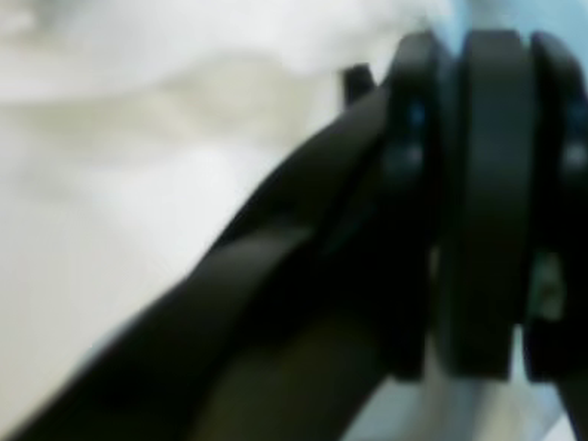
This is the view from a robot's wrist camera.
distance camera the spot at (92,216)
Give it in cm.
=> 21.9 cm.
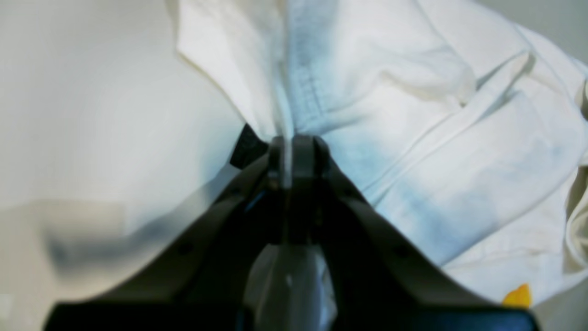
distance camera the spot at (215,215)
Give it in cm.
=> 7.2 cm.
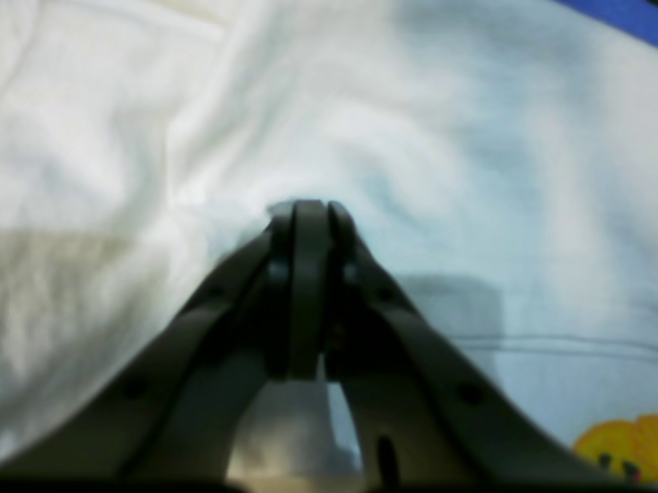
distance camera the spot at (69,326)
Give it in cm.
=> 10.7 cm.
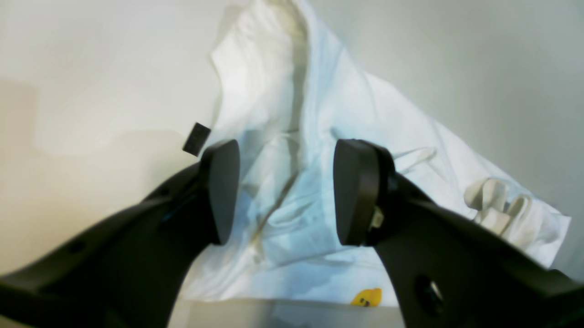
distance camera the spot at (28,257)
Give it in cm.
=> 13.8 cm.
